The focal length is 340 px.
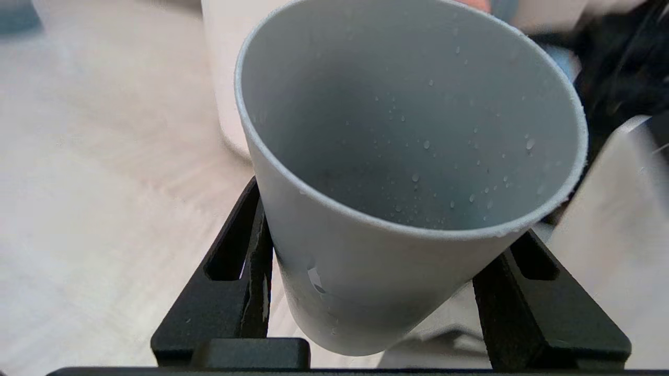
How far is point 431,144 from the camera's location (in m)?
0.119

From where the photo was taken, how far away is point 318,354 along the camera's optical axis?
0.860ft

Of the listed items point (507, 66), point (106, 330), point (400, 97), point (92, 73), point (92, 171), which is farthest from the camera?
point (92, 73)

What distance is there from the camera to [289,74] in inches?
3.73

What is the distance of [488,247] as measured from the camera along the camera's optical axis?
58 mm

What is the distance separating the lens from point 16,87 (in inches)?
20.37

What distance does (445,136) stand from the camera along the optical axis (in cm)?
11.3

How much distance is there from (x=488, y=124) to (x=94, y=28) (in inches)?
34.19

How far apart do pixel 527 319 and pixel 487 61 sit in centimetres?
6.6

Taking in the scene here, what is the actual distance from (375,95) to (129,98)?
54.0cm

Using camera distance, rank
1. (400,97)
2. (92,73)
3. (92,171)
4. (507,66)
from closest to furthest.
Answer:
(507,66)
(400,97)
(92,171)
(92,73)

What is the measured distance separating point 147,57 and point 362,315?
27.74 inches

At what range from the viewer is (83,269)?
1.016 ft

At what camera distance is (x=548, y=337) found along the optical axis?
66mm

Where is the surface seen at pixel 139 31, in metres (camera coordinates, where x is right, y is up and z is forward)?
(-0.414, 0.341, 0.720)

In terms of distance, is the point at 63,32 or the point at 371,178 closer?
the point at 371,178

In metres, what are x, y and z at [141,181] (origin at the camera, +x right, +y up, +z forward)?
(-0.227, 0.012, 0.400)

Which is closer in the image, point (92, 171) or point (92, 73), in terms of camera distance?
point (92, 171)

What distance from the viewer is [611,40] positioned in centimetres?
38.1

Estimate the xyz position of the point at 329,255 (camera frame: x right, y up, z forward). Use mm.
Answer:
(-1, -12, 65)

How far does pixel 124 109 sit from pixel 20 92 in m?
0.161

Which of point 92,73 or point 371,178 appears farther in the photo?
point 92,73

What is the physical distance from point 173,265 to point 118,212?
10.0 centimetres
